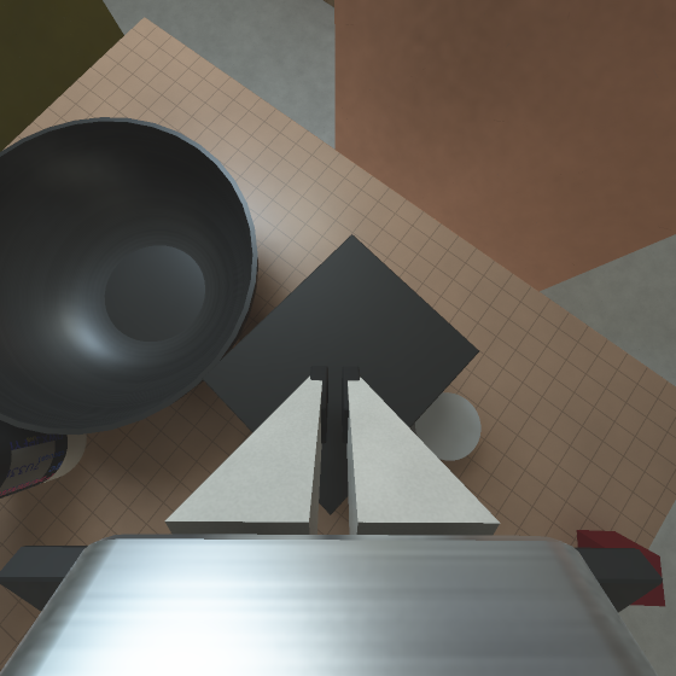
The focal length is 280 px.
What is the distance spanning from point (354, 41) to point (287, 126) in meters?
0.397

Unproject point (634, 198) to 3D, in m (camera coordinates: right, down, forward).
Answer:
(0.434, -0.204, 0.404)

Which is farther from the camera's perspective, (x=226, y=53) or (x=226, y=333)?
(x=226, y=53)

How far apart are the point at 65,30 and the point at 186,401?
430 millimetres

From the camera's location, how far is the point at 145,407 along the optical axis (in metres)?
0.169

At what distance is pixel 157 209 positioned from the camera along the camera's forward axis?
0.222 meters

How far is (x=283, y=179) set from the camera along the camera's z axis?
24.2 centimetres

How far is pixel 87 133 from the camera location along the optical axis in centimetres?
18.3

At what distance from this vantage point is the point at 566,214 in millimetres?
484

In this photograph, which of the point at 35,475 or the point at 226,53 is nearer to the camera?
the point at 35,475

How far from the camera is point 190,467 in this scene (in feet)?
0.682

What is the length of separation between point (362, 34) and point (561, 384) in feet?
1.987

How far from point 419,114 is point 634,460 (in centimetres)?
59.0

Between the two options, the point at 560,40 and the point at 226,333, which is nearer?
the point at 226,333

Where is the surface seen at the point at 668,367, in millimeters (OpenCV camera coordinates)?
(1144, 102, 954)

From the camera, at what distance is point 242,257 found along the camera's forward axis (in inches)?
8.02

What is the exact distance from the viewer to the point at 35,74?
0.987 feet
